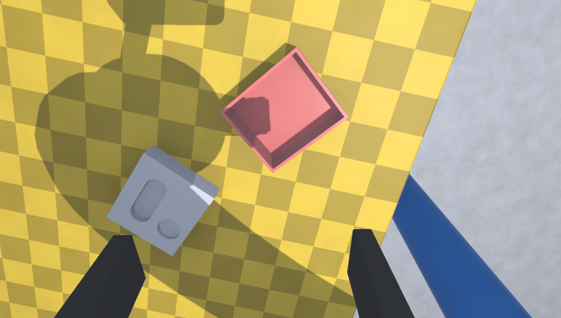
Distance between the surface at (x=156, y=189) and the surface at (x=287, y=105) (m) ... 0.131 m
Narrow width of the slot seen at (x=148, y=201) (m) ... 0.018 m
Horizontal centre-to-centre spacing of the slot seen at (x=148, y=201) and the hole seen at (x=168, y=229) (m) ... 0.031 m
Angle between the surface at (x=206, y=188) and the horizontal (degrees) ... 89°
